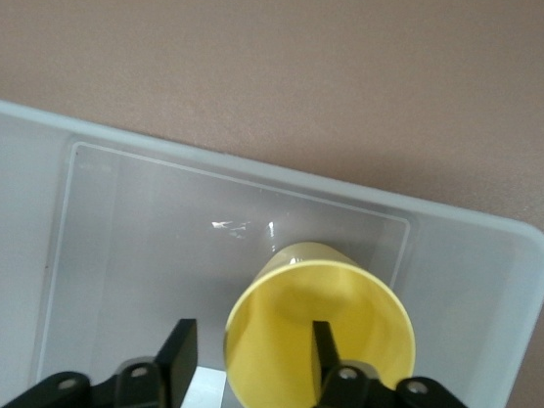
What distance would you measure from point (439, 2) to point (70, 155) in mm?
233

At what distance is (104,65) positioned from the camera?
22.6 centimetres

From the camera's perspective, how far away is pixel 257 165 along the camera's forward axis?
22.5 centimetres

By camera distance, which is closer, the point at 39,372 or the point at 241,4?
the point at 241,4

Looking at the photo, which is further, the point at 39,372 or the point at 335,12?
the point at 39,372

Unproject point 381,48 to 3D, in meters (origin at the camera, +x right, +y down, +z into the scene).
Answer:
(0.063, -0.090, 0.219)

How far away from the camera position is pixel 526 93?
217 mm

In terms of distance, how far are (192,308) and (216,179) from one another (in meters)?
0.08

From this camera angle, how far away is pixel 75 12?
22.4 cm

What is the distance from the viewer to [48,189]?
230 mm

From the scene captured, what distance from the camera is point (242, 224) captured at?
0.23 meters

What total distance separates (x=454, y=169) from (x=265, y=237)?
120 millimetres

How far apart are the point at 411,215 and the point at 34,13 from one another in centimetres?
25.3

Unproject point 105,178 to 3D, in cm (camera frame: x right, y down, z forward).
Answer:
(-10.1, -1.5, 23.1)

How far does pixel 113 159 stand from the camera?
229 millimetres

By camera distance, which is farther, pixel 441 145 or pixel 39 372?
pixel 39 372

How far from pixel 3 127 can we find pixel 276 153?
164 mm

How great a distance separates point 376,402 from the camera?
108 mm

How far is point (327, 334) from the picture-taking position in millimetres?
145

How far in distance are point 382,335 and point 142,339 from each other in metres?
0.15

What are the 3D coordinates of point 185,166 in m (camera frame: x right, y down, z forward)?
(-0.052, -0.022, 0.228)
